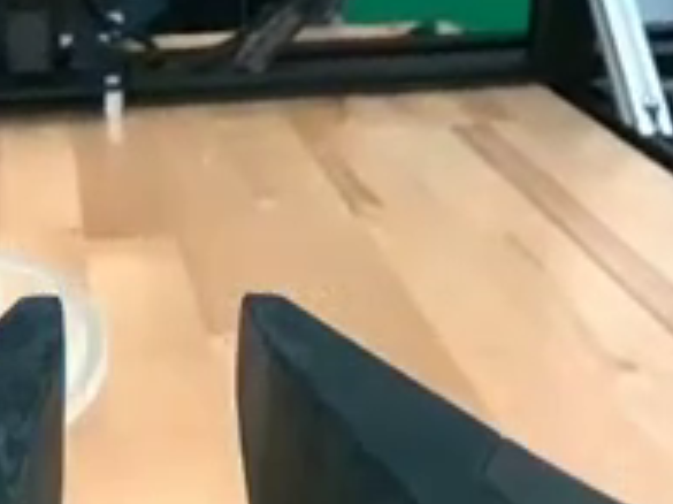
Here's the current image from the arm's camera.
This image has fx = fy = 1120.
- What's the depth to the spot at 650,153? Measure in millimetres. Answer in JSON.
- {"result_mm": 726}
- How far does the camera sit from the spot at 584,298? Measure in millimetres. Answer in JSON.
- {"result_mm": 541}
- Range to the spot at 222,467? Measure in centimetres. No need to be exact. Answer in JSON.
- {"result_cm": 41}
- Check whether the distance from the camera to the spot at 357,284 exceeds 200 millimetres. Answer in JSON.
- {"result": true}
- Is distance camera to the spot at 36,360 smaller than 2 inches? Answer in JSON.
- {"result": false}
